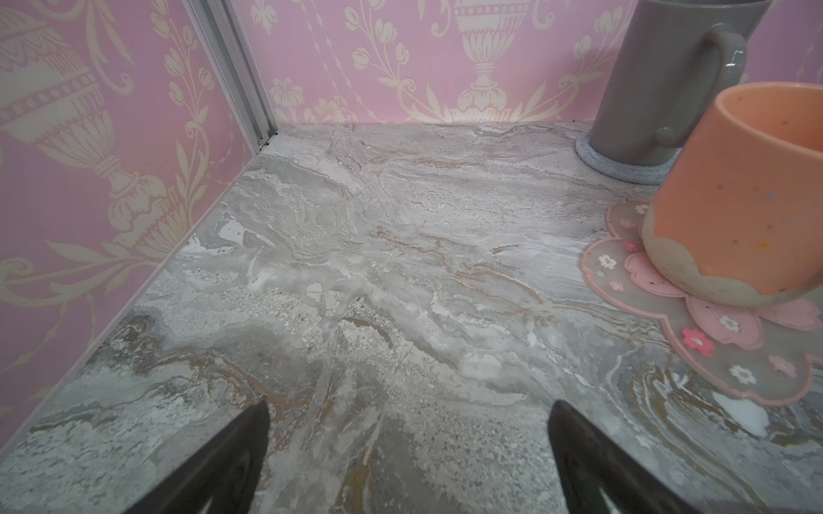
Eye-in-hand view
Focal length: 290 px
What's the depth of the pink flower coaster near [718, 345] in this frame?
[A] 96 millimeters
[B] 166 millimeters
-> [B]
With depth held fixed, what translation aligns the gripper with the grey-blue coaster near [647, 175]?
[A] left by 226 millimeters; down by 27 millimeters
[B] left by 226 millimeters; up by 27 millimeters
[C] right by 226 millimeters; down by 27 millimeters
[D] right by 226 millimeters; up by 27 millimeters
-> [D]
Figure out the three-component gripper-frame offset to the speckled cup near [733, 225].
[A] right by 168 millimeters; down by 33 millimeters; forward by 74 millimeters
[B] right by 168 millimeters; up by 33 millimeters; forward by 74 millimeters
[C] left by 168 millimeters; up by 33 millimeters; forward by 74 millimeters
[D] left by 168 millimeters; down by 33 millimeters; forward by 74 millimeters
-> [B]
Does the pink flower coaster near [718, 345] sit on the left-hand side of the gripper in this picture?
[A] No
[B] Yes
-> [A]
how far is the grey-blue coaster near [647, 175] in front of gripper along the direction its pointing
[A] 21 millimeters
[B] 97 millimeters
[C] 45 millimeters
[D] 206 millimeters
-> [D]
